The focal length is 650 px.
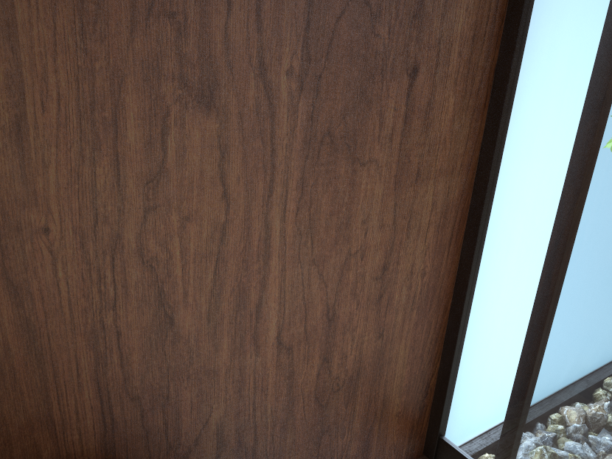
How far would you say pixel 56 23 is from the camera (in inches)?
38.6

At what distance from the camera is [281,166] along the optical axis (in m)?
1.33

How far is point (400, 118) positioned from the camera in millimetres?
1488

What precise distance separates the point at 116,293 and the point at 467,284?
3.33 feet

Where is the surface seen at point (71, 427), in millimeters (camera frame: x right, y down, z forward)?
(-453, 382, 1248)

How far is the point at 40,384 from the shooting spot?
46.3 inches

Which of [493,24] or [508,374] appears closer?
[493,24]

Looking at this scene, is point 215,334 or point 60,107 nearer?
point 60,107

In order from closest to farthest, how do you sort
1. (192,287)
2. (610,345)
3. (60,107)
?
(60,107) → (192,287) → (610,345)

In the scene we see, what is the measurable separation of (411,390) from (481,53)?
0.97 m

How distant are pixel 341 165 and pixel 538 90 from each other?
20.7 inches

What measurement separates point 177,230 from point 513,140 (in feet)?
2.93

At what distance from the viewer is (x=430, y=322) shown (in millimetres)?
1861

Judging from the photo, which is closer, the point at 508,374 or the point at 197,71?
the point at 197,71

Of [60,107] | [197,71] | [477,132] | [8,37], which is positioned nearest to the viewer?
[8,37]

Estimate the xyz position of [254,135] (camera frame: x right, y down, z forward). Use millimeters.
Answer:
(-100, -180, 1264)

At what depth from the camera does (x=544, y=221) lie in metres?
1.61

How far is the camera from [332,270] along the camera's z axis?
5.04 ft

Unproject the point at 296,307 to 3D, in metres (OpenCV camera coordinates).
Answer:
(-0.02, 0.18, 1.51)

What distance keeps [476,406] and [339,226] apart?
791mm

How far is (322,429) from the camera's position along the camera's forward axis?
174 centimetres

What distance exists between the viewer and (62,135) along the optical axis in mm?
1043

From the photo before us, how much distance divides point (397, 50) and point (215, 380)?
0.82m
